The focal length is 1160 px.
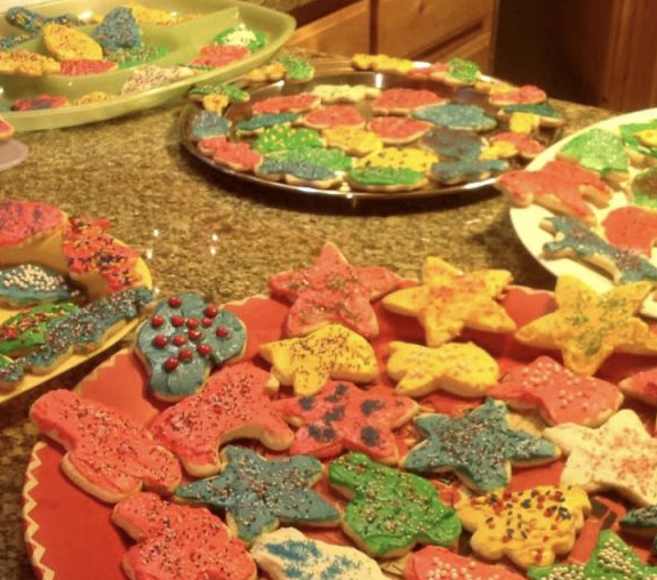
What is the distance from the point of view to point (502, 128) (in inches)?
55.0

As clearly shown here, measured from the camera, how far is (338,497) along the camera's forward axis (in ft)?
2.69

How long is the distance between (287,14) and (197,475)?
1209 mm

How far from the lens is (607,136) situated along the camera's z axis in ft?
4.22

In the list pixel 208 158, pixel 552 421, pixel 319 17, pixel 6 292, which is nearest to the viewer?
pixel 552 421

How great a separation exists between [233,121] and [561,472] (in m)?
0.74

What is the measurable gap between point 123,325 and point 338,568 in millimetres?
322

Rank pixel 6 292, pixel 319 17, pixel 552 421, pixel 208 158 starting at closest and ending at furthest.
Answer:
1. pixel 552 421
2. pixel 6 292
3. pixel 208 158
4. pixel 319 17

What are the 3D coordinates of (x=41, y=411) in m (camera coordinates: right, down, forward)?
(-0.20, 0.09, 0.82)

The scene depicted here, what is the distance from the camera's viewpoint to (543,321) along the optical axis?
953 millimetres

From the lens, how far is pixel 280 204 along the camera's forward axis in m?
1.27

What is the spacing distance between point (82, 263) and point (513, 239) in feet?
1.43

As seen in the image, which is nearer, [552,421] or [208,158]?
[552,421]

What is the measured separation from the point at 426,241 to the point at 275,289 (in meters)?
0.24

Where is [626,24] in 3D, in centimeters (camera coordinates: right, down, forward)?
(80, -71, 319)

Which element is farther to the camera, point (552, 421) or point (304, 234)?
point (304, 234)

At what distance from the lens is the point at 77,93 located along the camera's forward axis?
4.99 feet

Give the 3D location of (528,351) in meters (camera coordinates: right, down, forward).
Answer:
(0.17, 0.05, 0.97)

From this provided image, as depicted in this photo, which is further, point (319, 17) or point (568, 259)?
point (319, 17)

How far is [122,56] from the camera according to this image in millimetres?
1628

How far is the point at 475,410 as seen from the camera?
2.87 ft

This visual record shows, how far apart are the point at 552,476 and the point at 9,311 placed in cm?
51

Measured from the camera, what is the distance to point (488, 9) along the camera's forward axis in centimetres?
258
